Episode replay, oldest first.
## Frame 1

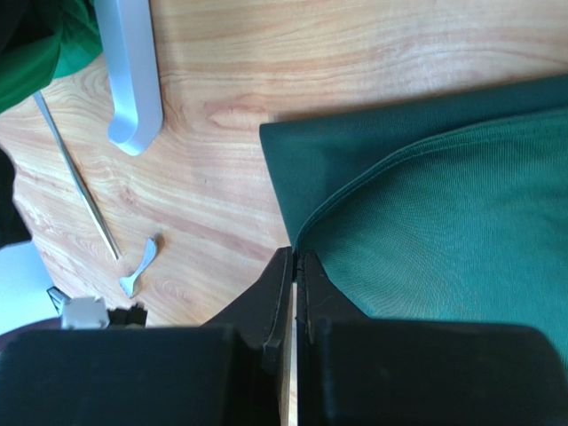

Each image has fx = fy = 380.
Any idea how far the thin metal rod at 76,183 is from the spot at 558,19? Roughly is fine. 43 cm
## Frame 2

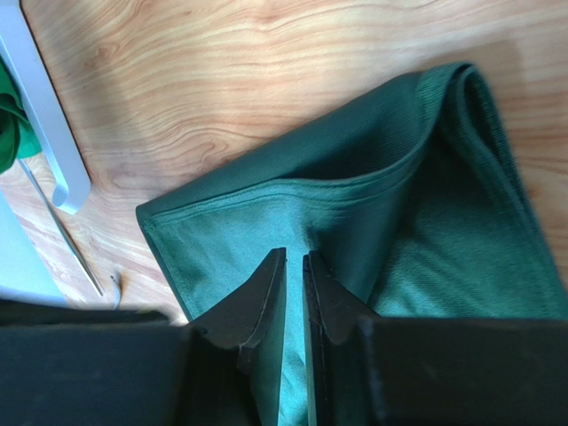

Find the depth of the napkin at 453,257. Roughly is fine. 13 cm
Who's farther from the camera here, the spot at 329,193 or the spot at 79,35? The spot at 79,35
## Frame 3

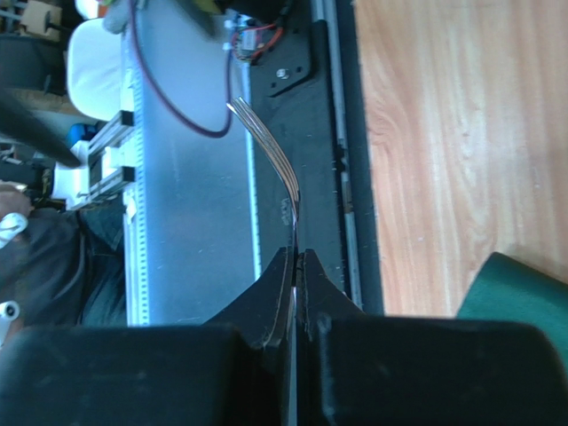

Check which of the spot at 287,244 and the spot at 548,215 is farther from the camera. The spot at 287,244
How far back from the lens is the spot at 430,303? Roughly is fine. 27 cm
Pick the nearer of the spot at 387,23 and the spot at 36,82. The spot at 387,23
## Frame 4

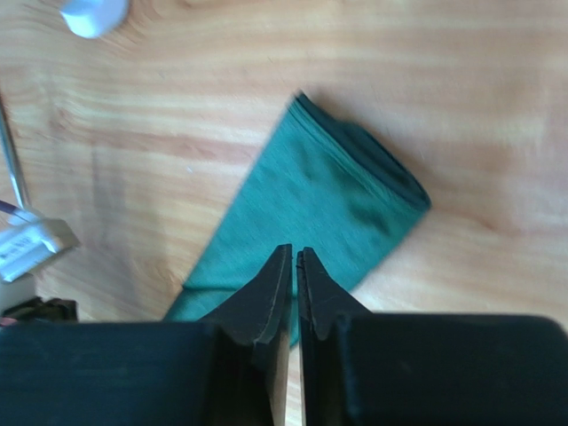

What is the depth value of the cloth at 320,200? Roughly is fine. 20 cm
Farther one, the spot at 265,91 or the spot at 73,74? The spot at 73,74
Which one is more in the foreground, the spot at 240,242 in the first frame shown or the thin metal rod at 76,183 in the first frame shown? The spot at 240,242 in the first frame shown
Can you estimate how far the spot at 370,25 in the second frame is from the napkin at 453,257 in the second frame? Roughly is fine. 8 cm
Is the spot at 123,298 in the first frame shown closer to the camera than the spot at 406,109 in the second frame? No
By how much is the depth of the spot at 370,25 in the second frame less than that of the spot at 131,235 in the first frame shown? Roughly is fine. 28 cm
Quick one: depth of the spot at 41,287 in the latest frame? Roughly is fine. 40 cm
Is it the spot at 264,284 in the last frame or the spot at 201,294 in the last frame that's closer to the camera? The spot at 264,284 in the last frame
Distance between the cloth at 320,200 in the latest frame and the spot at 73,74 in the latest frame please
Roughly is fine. 24 cm
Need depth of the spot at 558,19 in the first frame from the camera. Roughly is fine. 11 cm
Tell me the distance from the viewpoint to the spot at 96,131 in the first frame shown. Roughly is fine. 34 cm
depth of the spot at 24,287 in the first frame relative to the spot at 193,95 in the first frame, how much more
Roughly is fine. 53 cm
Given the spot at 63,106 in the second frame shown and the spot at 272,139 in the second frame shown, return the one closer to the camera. The spot at 272,139 in the second frame shown
